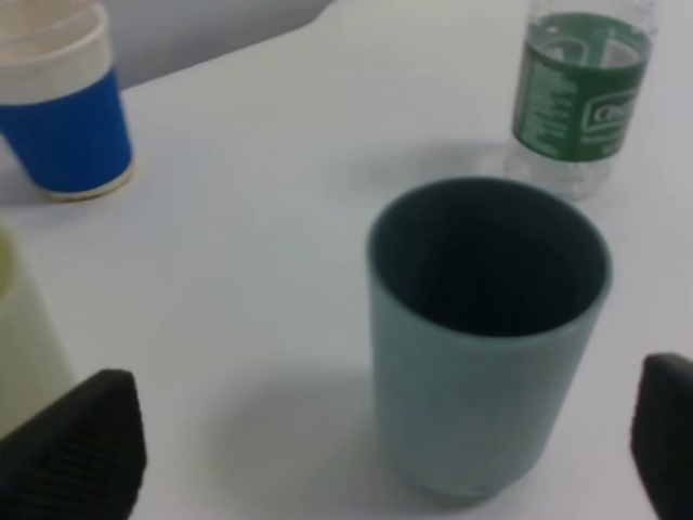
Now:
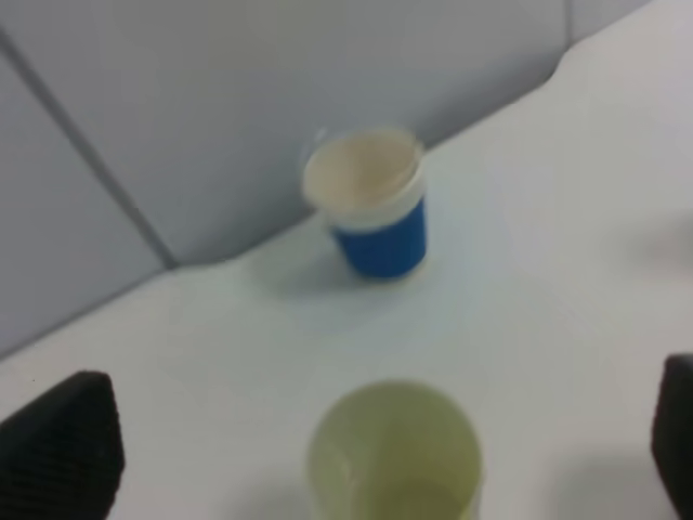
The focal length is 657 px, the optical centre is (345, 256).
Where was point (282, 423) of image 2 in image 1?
out of view
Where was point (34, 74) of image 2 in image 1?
out of view
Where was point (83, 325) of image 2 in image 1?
out of view
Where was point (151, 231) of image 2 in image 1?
out of view
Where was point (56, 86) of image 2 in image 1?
out of view
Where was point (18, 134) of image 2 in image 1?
out of view
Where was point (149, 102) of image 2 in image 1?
out of view
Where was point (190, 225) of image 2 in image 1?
out of view
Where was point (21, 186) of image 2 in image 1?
out of view
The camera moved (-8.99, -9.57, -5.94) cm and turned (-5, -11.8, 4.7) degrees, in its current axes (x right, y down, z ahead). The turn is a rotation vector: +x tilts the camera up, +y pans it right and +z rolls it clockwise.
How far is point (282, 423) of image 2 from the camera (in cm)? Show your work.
In image 1: out of view, so can't triangulate
Estimated depth ≈ 37.8 cm
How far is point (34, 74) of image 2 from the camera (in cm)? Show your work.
In image 1: out of view, so can't triangulate
Estimated depth ≈ 40.8 cm
